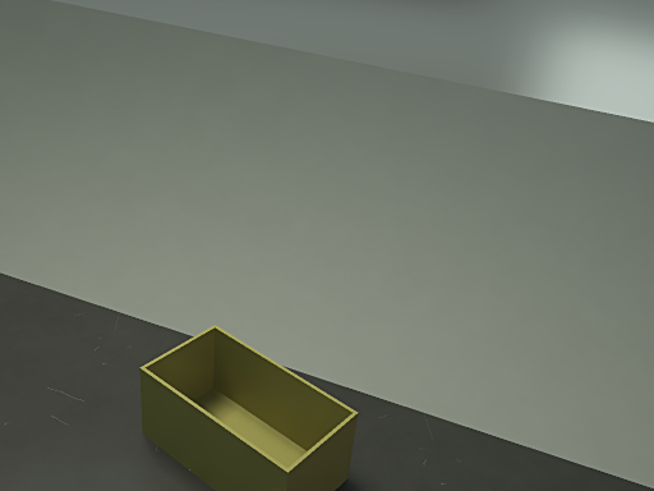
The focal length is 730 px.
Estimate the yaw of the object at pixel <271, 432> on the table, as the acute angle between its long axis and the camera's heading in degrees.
55 degrees.
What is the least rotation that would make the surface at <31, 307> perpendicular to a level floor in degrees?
90 degrees.
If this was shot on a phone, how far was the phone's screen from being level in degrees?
60 degrees.
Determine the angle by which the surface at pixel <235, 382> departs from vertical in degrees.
0 degrees.
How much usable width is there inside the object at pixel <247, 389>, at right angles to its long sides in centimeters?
8.2 centimeters.
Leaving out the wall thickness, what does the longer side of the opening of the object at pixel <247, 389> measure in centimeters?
16.3 centimeters.
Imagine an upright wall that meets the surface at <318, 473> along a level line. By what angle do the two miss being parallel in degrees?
0 degrees.
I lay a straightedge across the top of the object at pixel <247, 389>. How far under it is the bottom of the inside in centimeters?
7.4 centimeters.
